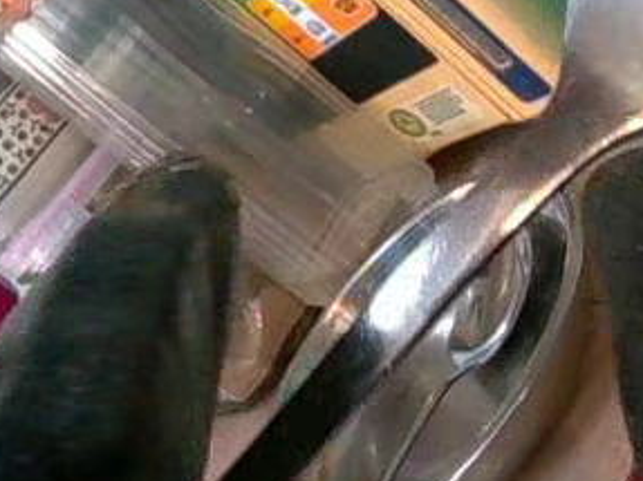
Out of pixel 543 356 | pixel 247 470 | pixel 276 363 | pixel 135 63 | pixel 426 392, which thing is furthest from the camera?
pixel 276 363

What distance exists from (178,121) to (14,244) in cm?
11.9

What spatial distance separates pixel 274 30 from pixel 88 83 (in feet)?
0.288

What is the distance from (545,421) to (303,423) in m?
0.193

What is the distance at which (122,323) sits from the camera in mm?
71

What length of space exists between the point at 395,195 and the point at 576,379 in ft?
0.543

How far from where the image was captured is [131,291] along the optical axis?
7.4 cm

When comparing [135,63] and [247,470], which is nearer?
[247,470]

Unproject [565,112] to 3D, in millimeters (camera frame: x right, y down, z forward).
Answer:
(29, -15, 104)

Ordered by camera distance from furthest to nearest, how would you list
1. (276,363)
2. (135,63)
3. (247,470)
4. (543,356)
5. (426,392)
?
(276,363) → (135,63) → (426,392) → (543,356) → (247,470)

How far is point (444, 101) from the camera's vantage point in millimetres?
392

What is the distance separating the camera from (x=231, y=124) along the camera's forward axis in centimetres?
40.6

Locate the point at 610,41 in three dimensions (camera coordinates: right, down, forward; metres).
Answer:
(0.034, -0.024, 0.104)

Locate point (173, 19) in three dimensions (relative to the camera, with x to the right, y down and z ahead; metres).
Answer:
(-0.065, -0.097, 0.388)

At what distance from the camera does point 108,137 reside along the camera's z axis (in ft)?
1.385

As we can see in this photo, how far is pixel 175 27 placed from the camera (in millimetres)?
388

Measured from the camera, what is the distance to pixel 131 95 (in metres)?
0.397

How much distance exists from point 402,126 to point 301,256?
0.265ft

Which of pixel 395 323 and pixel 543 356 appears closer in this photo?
pixel 395 323

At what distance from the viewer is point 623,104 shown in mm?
102

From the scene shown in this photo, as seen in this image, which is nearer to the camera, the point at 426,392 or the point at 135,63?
the point at 426,392

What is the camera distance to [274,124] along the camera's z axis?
40.9 cm
